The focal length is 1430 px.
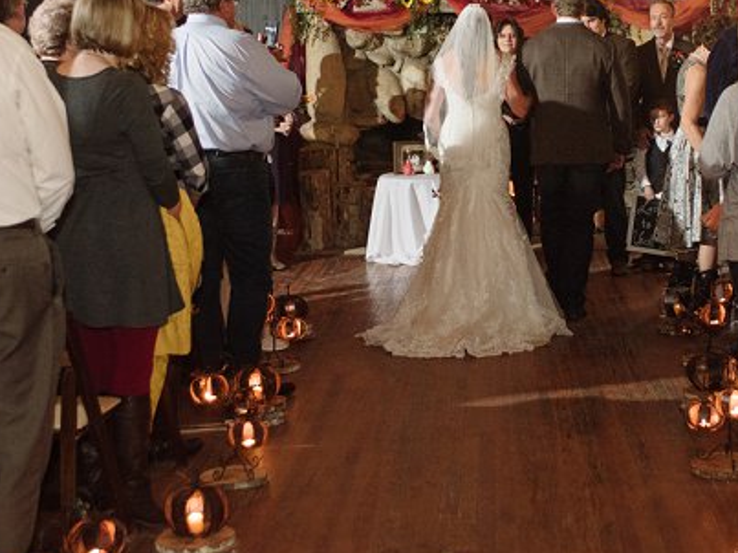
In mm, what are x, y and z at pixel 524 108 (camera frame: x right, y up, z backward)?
(754, 812, -6859)

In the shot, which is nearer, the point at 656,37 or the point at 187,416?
the point at 187,416

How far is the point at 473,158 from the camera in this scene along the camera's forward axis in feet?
21.3

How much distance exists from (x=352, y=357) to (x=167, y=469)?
1.79 metres

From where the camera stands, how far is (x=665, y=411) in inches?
206

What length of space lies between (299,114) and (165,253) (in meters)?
5.84

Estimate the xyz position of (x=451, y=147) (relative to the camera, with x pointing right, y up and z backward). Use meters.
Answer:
(0.38, 0.59, -6.53)

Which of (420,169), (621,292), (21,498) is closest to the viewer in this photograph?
(21,498)

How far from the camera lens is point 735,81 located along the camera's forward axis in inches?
202

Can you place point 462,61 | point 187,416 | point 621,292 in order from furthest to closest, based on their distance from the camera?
point 621,292 → point 462,61 → point 187,416

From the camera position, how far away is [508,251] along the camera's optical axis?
21.5 feet

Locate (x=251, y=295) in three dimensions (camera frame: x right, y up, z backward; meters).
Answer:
(-0.44, -0.07, -5.43)

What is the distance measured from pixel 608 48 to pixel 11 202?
4481 mm

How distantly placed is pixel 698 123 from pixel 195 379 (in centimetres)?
258

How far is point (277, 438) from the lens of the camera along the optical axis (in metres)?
5.02

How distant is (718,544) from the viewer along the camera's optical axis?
378cm

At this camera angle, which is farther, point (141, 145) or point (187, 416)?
point (187, 416)

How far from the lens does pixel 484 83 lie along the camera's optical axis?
256 inches

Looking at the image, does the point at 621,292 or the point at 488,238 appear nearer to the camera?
the point at 488,238

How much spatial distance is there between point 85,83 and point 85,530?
123cm

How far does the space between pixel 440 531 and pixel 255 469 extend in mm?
737

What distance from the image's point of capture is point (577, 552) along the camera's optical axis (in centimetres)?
377

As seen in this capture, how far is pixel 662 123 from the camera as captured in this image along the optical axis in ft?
27.6
